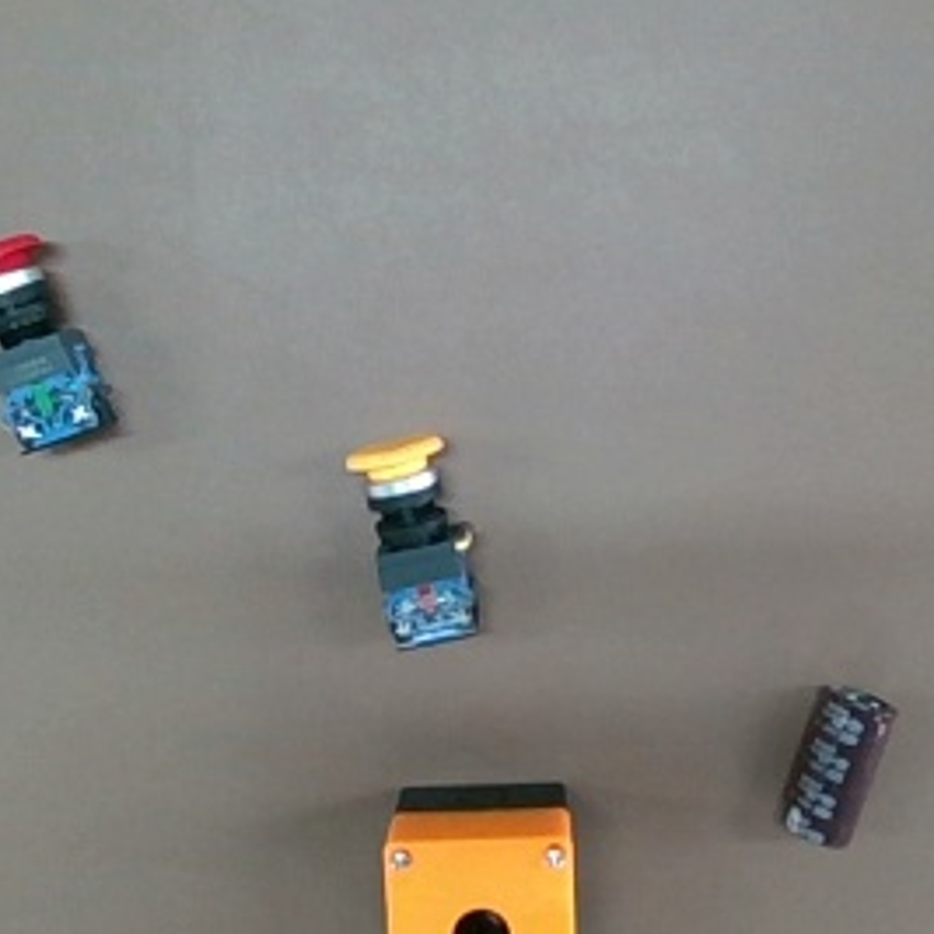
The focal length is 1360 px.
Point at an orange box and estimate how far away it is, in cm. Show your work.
Pixel: (484, 918)
Edges: (387, 910), (576, 904)
Size in the image = √((576 − 387)² + (910 − 904)²) = 189 px
True size ≈ 7.2 cm
Distance from the camera = focal length × true size / size in the image = 1360 × 7.2 / 189 = 51.8 cm
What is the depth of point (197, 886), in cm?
57.8
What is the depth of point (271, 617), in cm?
55.7
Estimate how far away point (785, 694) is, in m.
0.569
